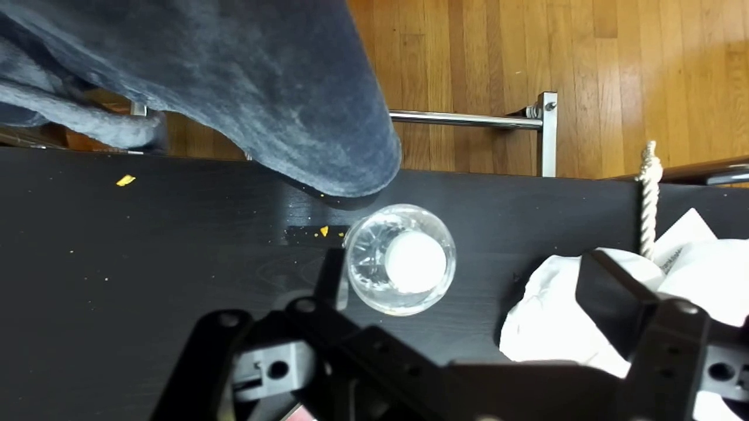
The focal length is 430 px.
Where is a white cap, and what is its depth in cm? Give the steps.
Location: (414, 255)
Edges: (384, 262), (446, 262)
Apparent span = 446 - 384 = 62 px
Actual span ≈ 3.0 cm
Depth = focal length × actual span / apparent span = 430 × 3.0 / 62 = 20.8 cm
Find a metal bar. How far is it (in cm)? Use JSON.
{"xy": [448, 118], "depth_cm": 78.5}
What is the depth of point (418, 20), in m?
0.90
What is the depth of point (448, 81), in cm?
91.0
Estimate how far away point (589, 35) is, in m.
0.95
